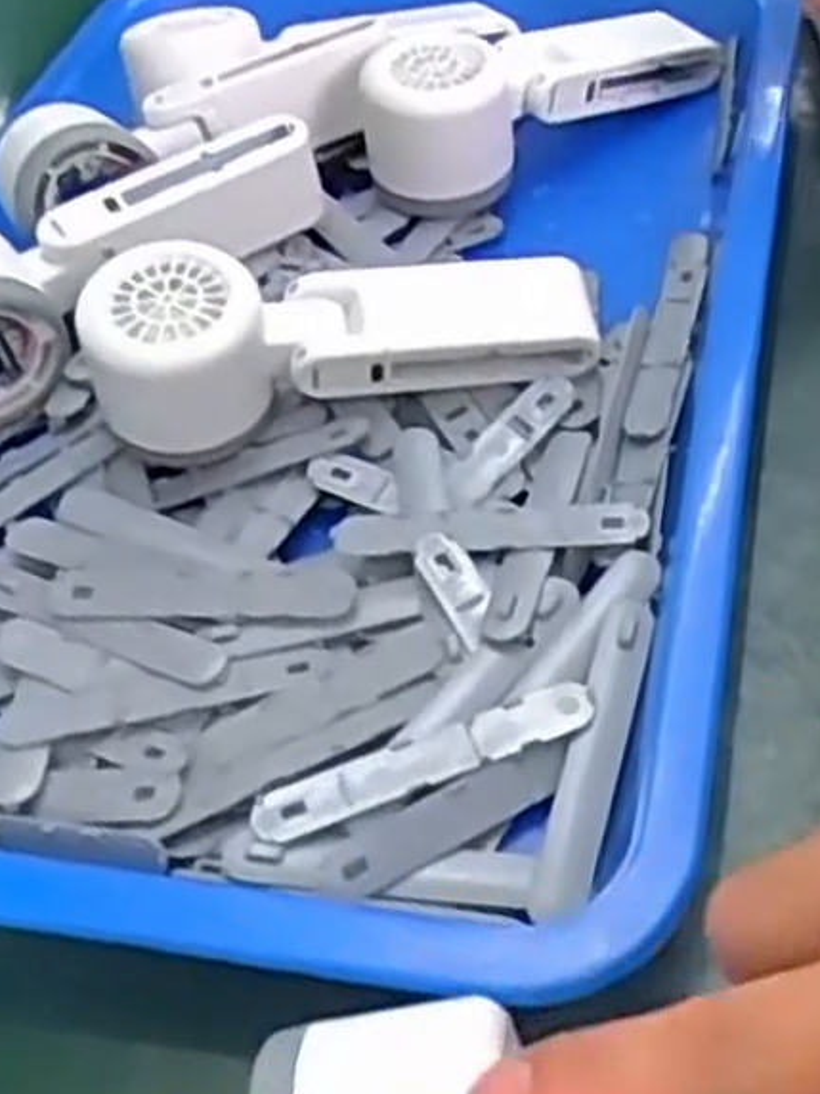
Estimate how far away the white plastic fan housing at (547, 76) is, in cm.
55.4
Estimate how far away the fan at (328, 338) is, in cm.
44.7
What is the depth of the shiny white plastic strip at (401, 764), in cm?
36.8
